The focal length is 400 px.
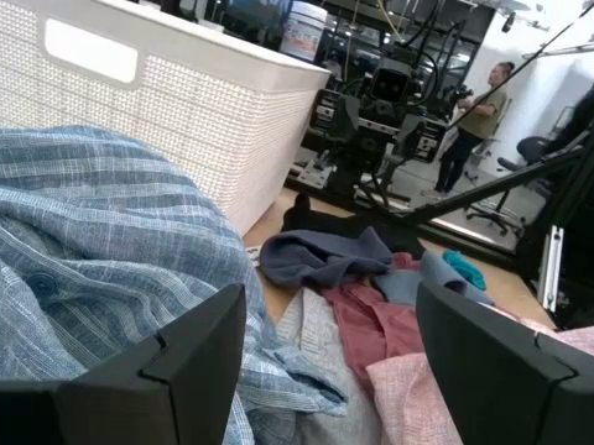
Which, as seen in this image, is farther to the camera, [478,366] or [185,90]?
[185,90]

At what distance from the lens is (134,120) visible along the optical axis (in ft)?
1.068

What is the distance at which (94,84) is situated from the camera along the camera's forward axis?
0.321 metres

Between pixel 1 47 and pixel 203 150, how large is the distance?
190mm

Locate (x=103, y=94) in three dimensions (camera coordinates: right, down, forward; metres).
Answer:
(-0.157, -0.104, 0.322)

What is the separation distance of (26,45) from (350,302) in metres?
0.375

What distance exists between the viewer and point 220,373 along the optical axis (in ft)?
0.267

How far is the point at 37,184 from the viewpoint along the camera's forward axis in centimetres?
21.9

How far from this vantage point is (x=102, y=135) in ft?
0.784

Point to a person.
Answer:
[484,118]

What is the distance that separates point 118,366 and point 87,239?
0.164m

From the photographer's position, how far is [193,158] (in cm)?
32.8

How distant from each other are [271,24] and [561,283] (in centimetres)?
100.1

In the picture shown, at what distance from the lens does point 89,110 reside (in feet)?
1.086

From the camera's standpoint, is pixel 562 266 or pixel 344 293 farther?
pixel 562 266

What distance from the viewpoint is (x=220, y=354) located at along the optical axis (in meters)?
0.081

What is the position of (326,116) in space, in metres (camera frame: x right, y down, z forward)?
(0.041, -0.149, 0.569)

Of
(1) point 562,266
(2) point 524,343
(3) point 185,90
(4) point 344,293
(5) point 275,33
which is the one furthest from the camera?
(5) point 275,33
